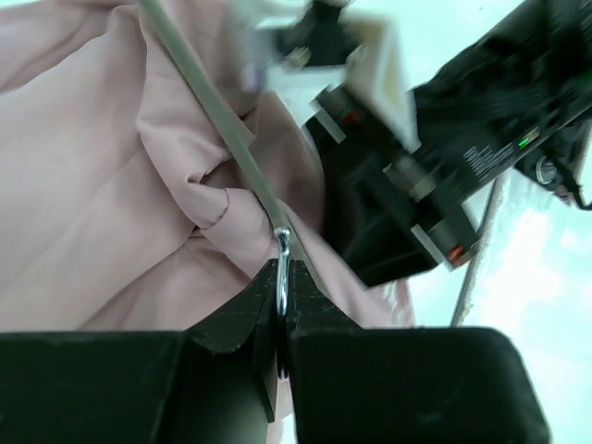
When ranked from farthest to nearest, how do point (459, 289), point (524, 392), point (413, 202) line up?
1. point (459, 289)
2. point (413, 202)
3. point (524, 392)

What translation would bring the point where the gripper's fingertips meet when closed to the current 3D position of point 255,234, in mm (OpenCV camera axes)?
(-16, -13, 32)

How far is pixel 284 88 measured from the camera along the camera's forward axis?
240 mm

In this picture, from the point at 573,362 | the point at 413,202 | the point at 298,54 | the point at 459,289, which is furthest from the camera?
the point at 573,362

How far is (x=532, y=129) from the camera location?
0.157 m

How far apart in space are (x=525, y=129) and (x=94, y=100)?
0.200 m

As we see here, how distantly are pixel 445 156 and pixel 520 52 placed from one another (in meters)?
0.048

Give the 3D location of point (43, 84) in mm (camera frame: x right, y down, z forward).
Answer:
(-118, -66, 165)

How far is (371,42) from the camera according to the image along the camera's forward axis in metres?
0.116

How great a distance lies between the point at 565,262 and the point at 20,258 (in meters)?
0.510

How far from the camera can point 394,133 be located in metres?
0.139

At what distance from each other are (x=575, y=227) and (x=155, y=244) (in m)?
0.465

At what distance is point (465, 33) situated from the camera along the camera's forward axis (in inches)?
12.17

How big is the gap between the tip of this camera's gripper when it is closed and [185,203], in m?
0.060

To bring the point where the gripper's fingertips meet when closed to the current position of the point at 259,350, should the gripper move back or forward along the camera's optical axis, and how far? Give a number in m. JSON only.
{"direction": "back", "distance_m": 0.076}

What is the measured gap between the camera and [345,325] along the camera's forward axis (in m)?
0.081

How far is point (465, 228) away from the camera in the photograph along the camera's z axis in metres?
0.177

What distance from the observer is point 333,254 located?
199mm

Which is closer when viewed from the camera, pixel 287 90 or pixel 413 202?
pixel 413 202

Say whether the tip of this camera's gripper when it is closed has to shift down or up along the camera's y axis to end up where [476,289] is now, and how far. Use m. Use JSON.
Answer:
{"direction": "down", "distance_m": 0.045}

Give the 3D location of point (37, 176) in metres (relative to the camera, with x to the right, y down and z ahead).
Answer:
(-0.119, -0.023, 0.163)

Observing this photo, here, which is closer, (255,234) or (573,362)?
(255,234)

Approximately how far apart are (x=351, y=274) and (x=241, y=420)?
0.146 metres

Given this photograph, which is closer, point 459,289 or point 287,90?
point 287,90

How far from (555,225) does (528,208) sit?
0.057 meters

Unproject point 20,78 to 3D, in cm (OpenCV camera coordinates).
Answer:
(-12.9, -6.9, 16.6)

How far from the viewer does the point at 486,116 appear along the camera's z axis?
150 mm
